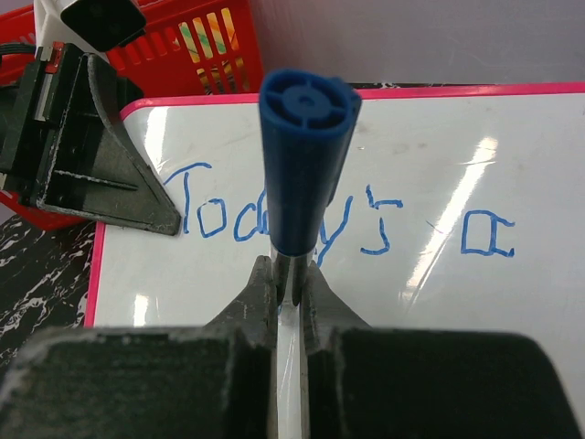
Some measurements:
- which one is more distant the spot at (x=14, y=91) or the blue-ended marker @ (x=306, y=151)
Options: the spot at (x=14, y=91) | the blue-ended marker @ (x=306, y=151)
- the spot at (x=14, y=91)
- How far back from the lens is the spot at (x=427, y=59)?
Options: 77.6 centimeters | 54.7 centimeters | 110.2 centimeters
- 54.7 centimeters
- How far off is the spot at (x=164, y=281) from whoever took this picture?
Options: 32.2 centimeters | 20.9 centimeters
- 20.9 centimeters
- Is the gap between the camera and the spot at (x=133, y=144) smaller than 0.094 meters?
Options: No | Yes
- No
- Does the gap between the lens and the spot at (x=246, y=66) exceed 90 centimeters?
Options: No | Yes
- No
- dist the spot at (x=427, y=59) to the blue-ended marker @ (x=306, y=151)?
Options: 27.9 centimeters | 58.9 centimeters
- 58.9 centimeters
